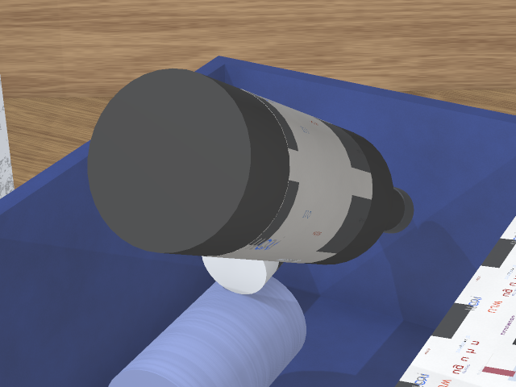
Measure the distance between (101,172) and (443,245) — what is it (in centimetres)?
34.8

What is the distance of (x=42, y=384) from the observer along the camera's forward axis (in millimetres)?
691

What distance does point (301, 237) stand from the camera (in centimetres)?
53.9

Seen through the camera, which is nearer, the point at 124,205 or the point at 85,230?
the point at 124,205

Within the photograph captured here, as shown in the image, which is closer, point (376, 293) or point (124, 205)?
point (124, 205)

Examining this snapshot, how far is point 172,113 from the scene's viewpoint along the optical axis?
476 millimetres

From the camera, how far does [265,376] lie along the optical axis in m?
0.652

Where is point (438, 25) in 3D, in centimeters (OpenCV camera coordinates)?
(52.8, -49.2, 340.8)

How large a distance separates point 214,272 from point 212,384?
79 millimetres

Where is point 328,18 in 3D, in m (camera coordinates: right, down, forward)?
(0.205, -0.511, 3.387)

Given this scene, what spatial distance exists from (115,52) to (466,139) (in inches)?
108.96

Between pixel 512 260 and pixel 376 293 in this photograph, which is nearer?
pixel 512 260

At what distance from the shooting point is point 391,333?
2.646 ft

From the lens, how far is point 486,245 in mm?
761

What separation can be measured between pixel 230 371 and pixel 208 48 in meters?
2.848

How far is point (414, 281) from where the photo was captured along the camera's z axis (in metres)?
0.802

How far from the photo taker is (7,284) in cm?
63.8

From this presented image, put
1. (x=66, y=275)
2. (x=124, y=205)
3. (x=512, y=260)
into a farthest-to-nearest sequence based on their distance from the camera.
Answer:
(x=66, y=275)
(x=512, y=260)
(x=124, y=205)

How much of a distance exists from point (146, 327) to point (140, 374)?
0.179 meters

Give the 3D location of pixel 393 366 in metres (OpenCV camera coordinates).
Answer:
(0.090, 0.115, 0.773)

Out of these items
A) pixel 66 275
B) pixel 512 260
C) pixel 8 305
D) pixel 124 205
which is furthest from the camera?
pixel 66 275

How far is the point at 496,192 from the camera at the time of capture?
0.740 metres

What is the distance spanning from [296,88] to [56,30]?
106.37 inches
